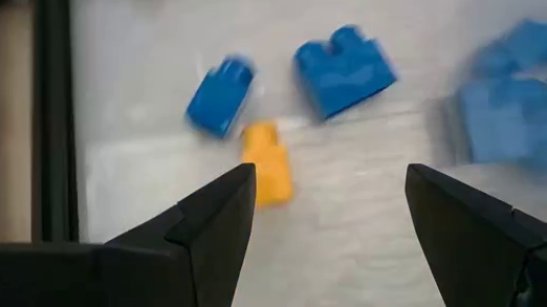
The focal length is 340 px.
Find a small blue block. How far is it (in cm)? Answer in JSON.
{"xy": [218, 96], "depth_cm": 24.1}
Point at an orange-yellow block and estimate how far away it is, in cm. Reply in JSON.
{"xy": [265, 166], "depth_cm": 23.8}
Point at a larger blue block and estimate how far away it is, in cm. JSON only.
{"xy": [345, 71], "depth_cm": 25.6}
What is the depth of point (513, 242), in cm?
6.0
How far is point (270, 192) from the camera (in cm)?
23.5
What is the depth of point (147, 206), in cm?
25.1
